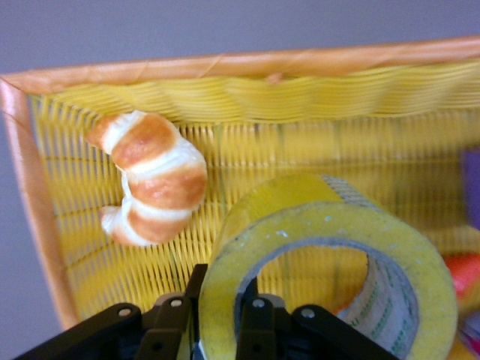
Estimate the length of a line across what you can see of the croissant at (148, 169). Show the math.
True size ≈ 9.3 cm
Edge pixels: (138, 111), (162, 242)
Size in the image = √((162 − 138)² + (242 − 111)²) = 133 px
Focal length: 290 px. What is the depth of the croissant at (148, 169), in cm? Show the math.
Distance from the camera = focal length × true size ÷ size in the image = 290 × 9.3 ÷ 133 = 20.3 cm
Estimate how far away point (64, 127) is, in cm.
19.5
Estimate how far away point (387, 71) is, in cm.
15.2
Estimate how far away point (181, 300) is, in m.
0.12
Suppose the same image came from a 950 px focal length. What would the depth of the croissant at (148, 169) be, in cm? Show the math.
Distance from the camera = focal length × true size ÷ size in the image = 950 × 9.3 ÷ 133 = 66.4 cm
